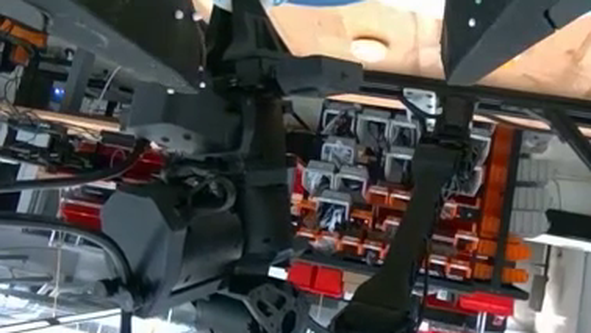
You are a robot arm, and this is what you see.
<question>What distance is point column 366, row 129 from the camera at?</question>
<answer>About 96.9 inches</answer>
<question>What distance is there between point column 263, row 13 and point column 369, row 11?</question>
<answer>About 9.3 inches</answer>
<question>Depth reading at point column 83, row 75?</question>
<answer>About 122.0 inches</answer>
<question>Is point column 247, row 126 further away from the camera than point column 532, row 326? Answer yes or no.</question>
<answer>No</answer>
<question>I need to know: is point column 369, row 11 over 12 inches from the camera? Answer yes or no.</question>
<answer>Yes</answer>
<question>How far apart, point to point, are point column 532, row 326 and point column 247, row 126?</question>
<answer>About 202.8 inches</answer>
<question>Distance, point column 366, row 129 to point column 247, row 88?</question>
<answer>About 84.5 inches</answer>
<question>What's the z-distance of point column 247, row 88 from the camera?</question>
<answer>About 14.0 inches</answer>
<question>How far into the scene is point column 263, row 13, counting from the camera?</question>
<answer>About 14.6 inches</answer>
